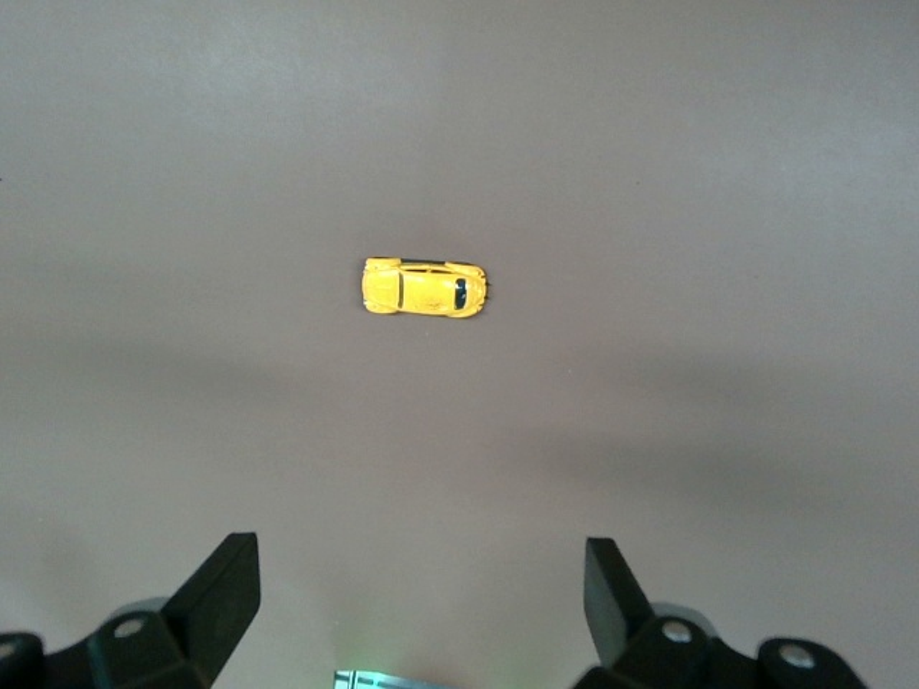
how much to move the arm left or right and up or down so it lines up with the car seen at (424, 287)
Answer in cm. 1.8 centimeters to the left, 7.3 centimeters up
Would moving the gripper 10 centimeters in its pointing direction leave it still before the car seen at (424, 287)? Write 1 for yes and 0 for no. 1
